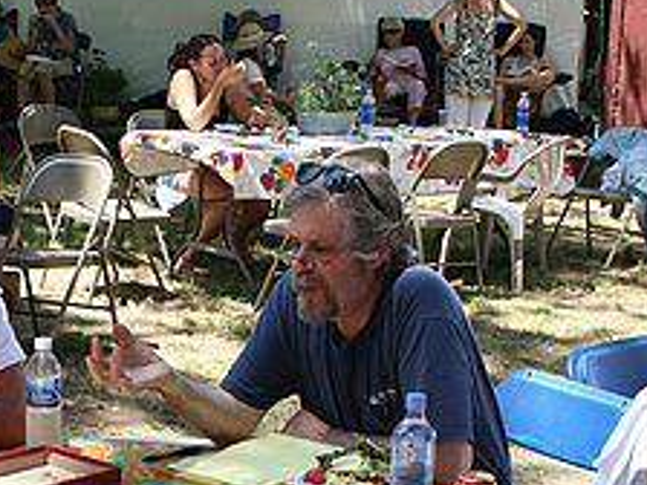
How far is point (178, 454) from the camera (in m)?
3.135
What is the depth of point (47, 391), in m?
3.105
